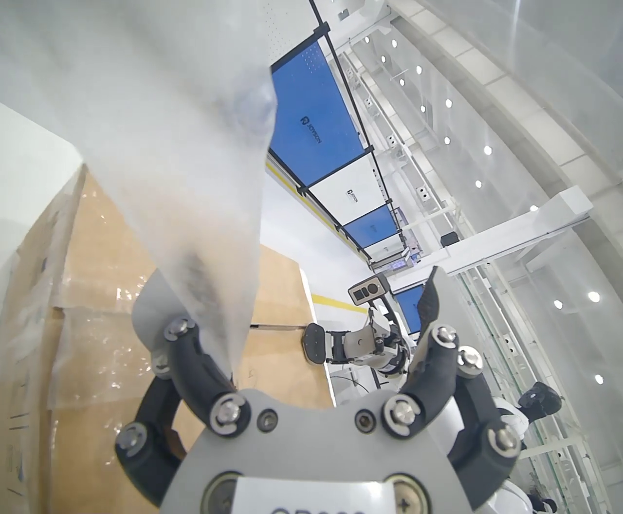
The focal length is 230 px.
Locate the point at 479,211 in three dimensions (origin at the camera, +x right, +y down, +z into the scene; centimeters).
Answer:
(530.1, -148.1, 751.0)

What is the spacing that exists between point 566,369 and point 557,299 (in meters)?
2.11

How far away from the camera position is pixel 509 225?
6305 millimetres

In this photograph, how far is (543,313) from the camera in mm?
6855

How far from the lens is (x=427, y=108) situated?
28.084 ft

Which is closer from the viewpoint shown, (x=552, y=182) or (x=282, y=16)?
(x=282, y=16)

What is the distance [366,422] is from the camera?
63 millimetres

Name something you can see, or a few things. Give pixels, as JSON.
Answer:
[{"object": "tape", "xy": [170, 146]}]

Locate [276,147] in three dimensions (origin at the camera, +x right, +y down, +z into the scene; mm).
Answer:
(-466, -1235, 2603)

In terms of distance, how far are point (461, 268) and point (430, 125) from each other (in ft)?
18.64

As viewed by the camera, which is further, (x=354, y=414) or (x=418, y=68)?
(x=418, y=68)

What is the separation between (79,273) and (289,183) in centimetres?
310.5

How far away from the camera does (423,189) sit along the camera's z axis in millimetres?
7662

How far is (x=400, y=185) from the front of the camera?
25.277 ft

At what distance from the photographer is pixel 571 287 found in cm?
626.8

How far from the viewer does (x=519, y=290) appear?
23.785ft

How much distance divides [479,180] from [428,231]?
2592 millimetres

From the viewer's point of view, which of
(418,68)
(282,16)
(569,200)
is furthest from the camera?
(418,68)
